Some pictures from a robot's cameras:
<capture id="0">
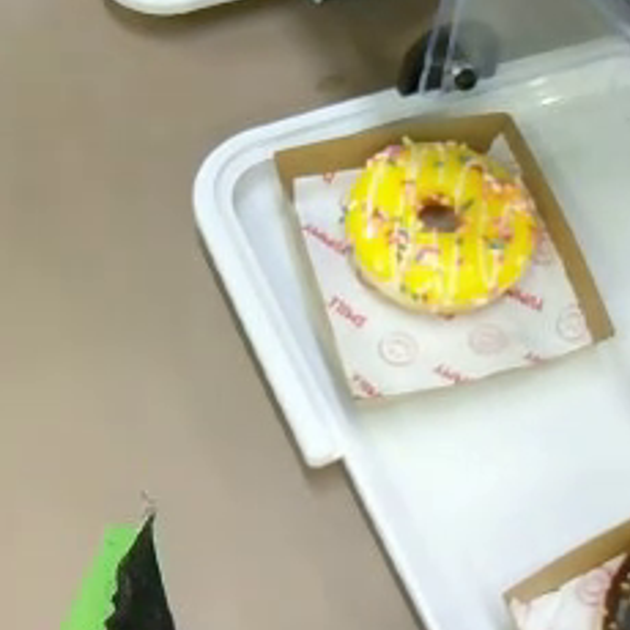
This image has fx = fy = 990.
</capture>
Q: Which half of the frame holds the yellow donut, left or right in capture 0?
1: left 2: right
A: 2
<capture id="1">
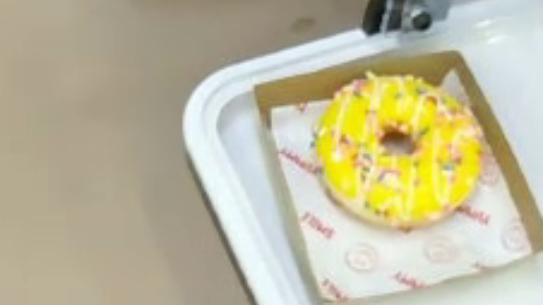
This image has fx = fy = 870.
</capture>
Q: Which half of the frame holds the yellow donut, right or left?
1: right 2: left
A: 1
